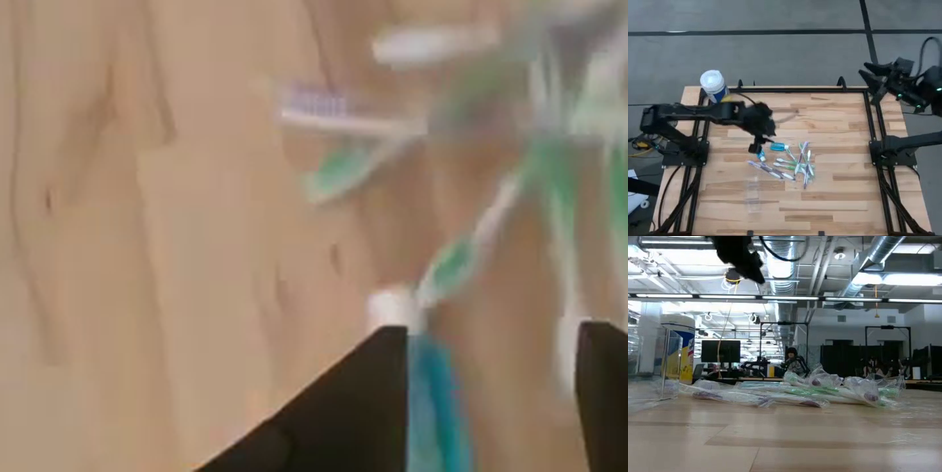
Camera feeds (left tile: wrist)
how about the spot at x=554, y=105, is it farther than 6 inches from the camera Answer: yes
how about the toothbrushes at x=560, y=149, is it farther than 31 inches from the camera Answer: no
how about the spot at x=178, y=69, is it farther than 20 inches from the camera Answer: no
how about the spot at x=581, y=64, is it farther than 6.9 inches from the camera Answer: yes
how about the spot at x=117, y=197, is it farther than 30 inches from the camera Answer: no
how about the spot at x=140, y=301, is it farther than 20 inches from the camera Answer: no
